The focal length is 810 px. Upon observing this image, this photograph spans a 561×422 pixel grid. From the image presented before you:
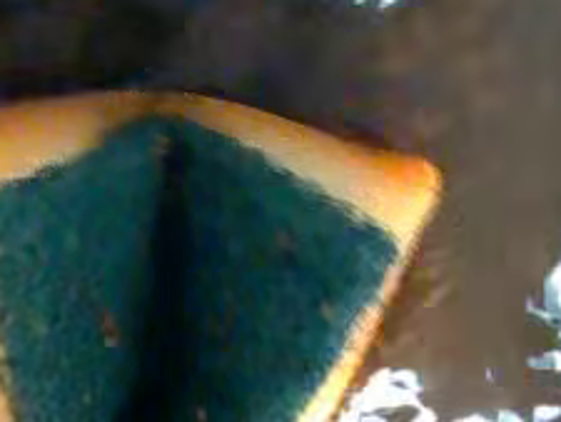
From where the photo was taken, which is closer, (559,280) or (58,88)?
(58,88)

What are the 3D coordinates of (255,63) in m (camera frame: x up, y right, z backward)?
(0.016, -0.003, -0.092)

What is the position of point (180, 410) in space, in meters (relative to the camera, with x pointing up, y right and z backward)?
(-0.021, -0.011, -0.085)

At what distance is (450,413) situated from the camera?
0.110m

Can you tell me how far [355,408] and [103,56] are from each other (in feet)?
0.177

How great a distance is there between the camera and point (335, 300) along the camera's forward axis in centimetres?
8.9

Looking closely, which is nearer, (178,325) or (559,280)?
(178,325)

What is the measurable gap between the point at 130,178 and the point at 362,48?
31mm

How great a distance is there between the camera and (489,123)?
3.99 inches

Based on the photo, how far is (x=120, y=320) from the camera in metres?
0.082

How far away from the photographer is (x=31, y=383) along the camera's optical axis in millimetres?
79

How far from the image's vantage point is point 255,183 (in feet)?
0.278

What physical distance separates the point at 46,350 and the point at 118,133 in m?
0.023

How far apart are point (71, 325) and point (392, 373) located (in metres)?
0.044

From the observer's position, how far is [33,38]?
0.084 m

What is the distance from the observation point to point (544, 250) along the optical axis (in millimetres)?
108

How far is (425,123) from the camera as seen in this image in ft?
0.325

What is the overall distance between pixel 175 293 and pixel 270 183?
15 mm

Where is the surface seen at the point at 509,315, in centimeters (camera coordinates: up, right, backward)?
(-1.3, 2.8, -10.8)

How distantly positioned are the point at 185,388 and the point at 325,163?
2.8 centimetres
